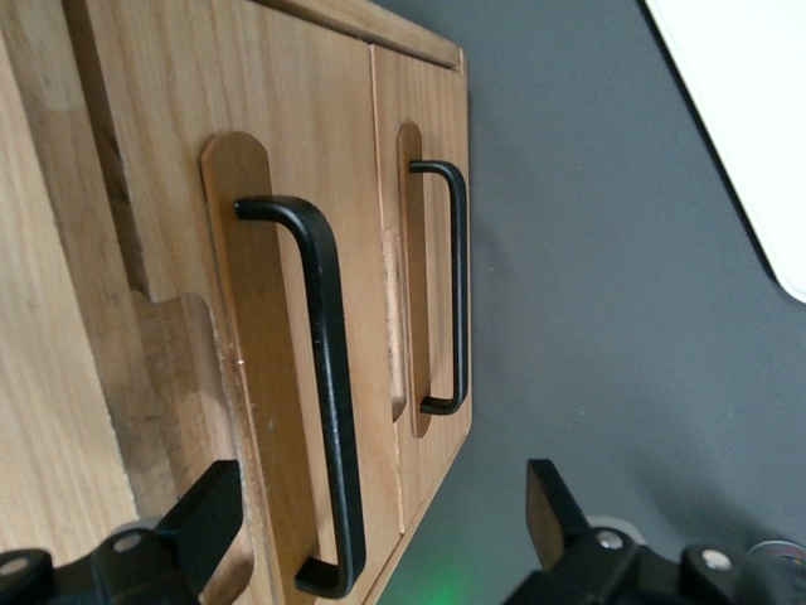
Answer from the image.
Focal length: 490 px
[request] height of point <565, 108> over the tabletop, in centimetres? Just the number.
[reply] 0.0
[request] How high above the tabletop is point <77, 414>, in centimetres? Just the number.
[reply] 34.7
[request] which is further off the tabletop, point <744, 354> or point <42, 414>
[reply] point <42, 414>
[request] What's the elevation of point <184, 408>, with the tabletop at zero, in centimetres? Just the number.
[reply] 31.9
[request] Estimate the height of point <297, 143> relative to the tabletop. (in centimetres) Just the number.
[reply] 24.0
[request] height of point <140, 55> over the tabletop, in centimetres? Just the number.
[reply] 31.0
